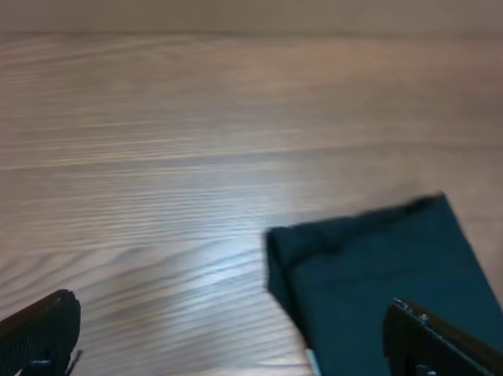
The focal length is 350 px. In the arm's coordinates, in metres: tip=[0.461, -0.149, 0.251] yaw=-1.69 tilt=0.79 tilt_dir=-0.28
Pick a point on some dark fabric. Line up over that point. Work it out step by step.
Dark fabric: pixel (349, 262)
Spot straight below the gripper: (189, 303)
Gap right in the image ≈ 0.153 m
Gap up in the image ≈ 0.041 m
Image right, in the arm's axes = (cos(yaw), sin(yaw)) = (cos(-1.69), sin(-1.69)) = (-0.119, -0.993)
Image up, in the arm's axes = (-sin(yaw), cos(yaw)) = (0.993, -0.119)
Move = gap right × image right + gap up × image up = 0.153 × (-0.119, -0.993) + 0.041 × (0.993, -0.119) = (0.023, -0.157) m
Goal = tip + move = (0.461, -0.149) + (0.023, -0.157) = (0.484, -0.306) m
Distance to move = √(0.023² + (-0.157)²) = 0.159 m
Lined up before the move (within 0.02 m)? 0.159 ≥ 0.02, so no
